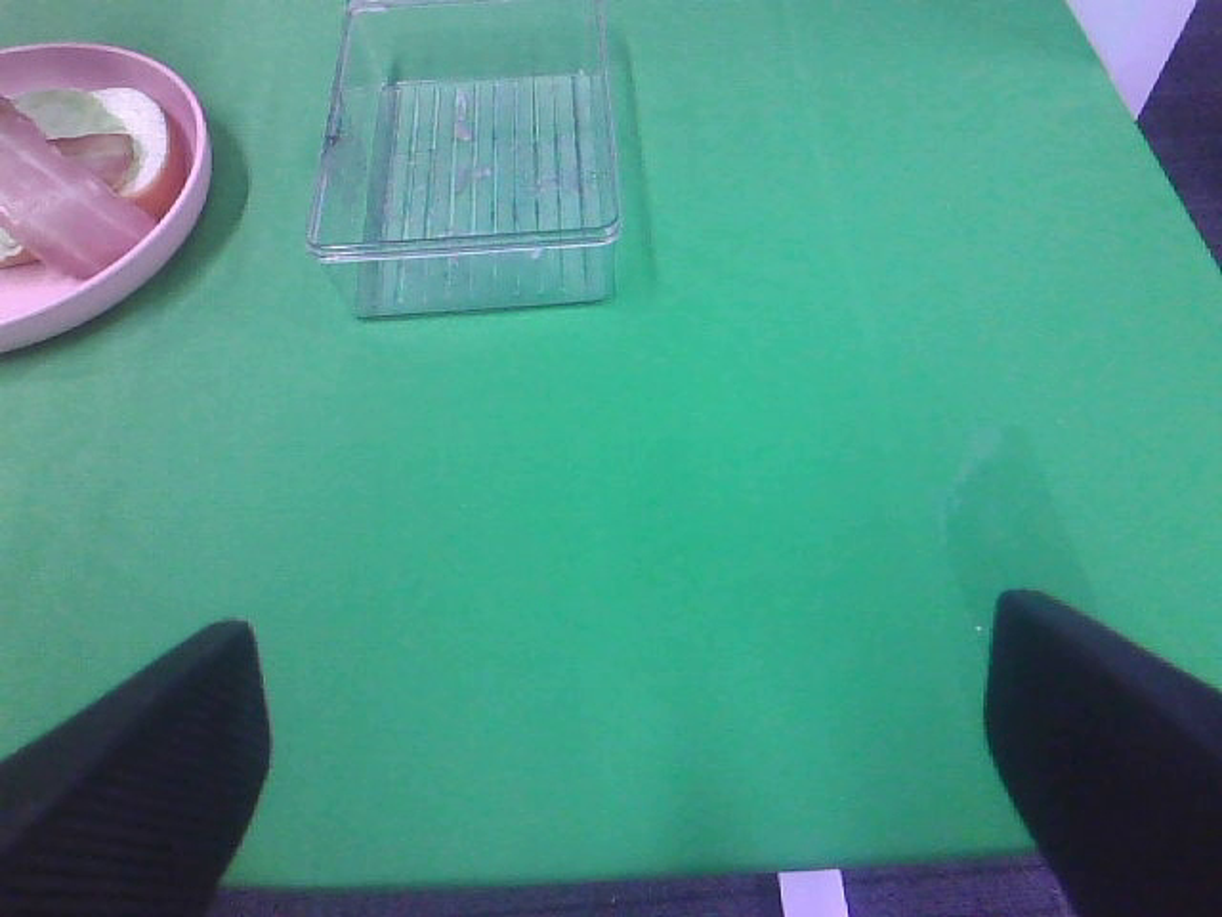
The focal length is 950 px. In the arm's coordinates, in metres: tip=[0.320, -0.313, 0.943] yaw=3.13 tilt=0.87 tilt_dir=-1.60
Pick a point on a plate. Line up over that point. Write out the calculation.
Plate: at (44, 300)
Going straight down, the gripper lands at: (583, 849)
Offset right in the picture: about -0.244 m
Offset up in the picture: about 0.231 m
Picture right, in the arm's axes = (cos(yaw), sin(yaw)) = (cos(3.13), sin(3.13)) = (-1.000, 0.012)
Picture up, in the arm's axes = (-sin(yaw), cos(yaw)) = (-0.012, -1.000)
Move = offset right * picture right + offset up * picture up = -0.244 * (-1.000, 0.012) + 0.231 * (-0.012, -1.000) = (0.241, -0.234) m
Target = tip + move = (0.320, -0.313) + (0.241, -0.234) = (0.561, -0.547) m
Distance to move = sqrt(0.241^2 + (-0.234)^2) = 0.336 m
Lined up before the move (within 0.02 m)? 0.336 >= 0.02, so no
